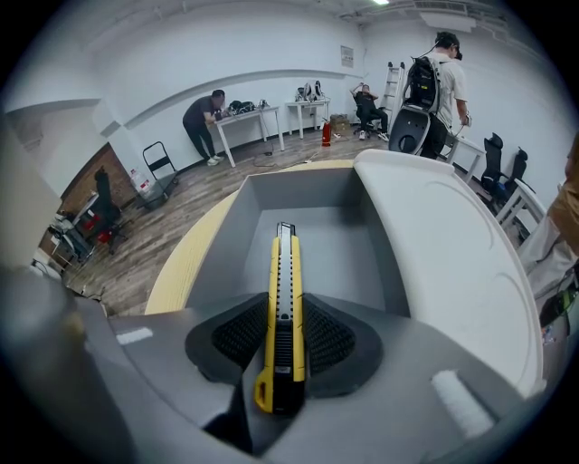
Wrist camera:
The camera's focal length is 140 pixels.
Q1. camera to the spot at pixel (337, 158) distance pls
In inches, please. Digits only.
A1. 67.1

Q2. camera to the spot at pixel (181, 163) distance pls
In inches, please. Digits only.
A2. 83.6

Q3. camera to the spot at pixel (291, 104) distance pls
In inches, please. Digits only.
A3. 79.7

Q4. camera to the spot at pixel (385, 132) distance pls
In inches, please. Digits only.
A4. 78.7

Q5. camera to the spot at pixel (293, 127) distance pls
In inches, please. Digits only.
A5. 101.2

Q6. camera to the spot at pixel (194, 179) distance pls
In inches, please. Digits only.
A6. 75.8

